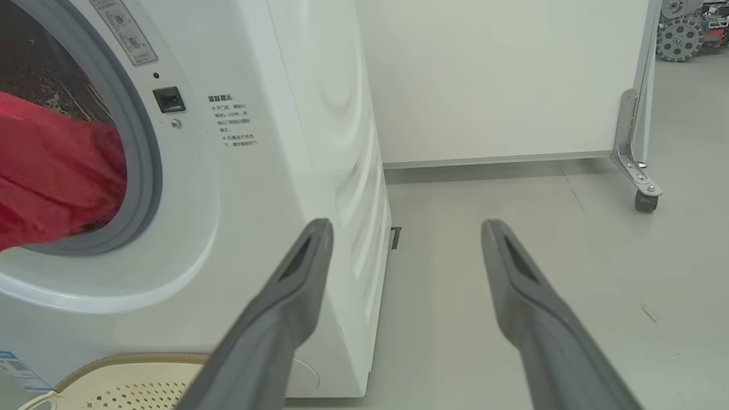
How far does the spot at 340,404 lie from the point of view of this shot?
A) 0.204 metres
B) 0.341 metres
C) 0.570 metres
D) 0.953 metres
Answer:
C
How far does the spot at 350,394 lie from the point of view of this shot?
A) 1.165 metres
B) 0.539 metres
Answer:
B
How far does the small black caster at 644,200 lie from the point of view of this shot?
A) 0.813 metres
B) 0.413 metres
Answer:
A
